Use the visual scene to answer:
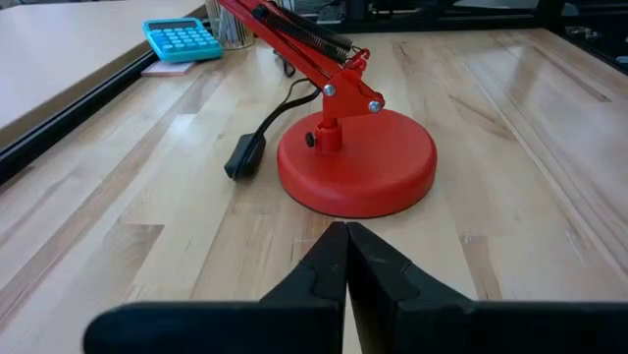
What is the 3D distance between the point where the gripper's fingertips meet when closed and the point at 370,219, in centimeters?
14.8

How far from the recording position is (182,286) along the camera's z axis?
0.709 ft

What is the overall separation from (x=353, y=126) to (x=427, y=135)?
70mm

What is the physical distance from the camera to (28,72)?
0.554 m

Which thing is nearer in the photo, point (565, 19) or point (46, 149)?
point (46, 149)

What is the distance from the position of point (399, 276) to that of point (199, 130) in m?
0.356

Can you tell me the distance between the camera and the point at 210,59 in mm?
569

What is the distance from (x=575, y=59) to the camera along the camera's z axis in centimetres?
48.1

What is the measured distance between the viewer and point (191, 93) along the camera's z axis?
458mm

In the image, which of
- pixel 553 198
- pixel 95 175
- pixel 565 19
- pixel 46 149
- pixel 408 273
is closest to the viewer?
pixel 408 273

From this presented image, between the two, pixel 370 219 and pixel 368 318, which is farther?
pixel 370 219

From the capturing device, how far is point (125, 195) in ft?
0.961

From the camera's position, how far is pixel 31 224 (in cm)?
27.0

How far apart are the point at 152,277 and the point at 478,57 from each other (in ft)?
1.778

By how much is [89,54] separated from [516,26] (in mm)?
836

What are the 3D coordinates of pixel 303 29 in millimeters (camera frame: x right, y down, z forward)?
(-10, -112, 234)

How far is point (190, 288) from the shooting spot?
0.703 feet

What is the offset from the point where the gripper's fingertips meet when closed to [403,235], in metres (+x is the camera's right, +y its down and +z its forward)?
(0.055, 0.023, 0.129)

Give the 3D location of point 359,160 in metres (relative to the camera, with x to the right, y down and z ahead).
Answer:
(0.037, -0.017, 0.272)

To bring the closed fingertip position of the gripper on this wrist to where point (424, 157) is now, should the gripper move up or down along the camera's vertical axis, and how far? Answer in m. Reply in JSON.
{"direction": "up", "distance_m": 0.038}

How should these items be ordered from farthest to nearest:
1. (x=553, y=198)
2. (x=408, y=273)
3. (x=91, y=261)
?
(x=553, y=198) > (x=91, y=261) > (x=408, y=273)

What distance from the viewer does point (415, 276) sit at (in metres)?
0.067

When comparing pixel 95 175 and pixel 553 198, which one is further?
pixel 95 175

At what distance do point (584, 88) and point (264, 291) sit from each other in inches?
18.40

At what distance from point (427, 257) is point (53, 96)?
21.81 inches

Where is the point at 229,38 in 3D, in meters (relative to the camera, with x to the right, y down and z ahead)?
(-0.168, -0.271, 0.607)

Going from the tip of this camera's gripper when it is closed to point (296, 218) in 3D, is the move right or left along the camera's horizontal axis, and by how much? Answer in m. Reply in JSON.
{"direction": "left", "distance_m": 0.026}
